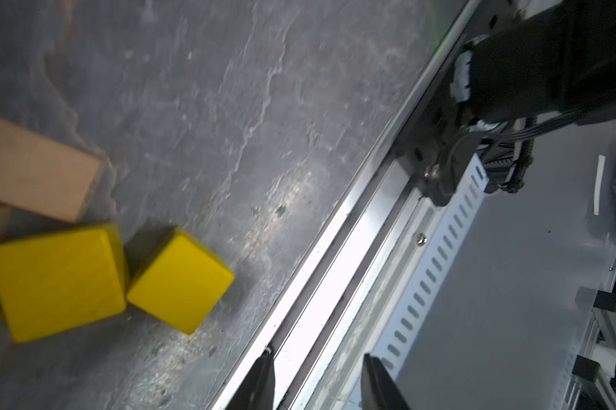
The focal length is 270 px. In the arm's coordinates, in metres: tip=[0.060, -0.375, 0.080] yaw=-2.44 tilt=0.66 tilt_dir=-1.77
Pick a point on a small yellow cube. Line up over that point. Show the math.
Small yellow cube: at (182, 281)
Going straight down, the gripper lands at: (254, 308)
Error right in the picture ≈ -0.038 m
Error up in the picture ≈ 0.028 m
Picture right, in the arm's axes = (cos(yaw), sin(yaw)) = (cos(-2.44), sin(-2.44)) = (-0.764, -0.645)
Picture up, in the arm's axes = (-sin(yaw), cos(yaw)) = (0.645, -0.764)
Move = error right · picture right + error up · picture up = -0.038 · (-0.764, -0.645) + 0.028 · (0.645, -0.764) = (0.047, 0.003) m
Target = tip + move = (0.060, -0.375) + (0.047, 0.003) = (0.107, -0.372) m
Distance to move = √(0.047² + 0.003²) = 0.047 m
Lined up to begin with (within 0.02 m)? 0.047 ≥ 0.02, so no
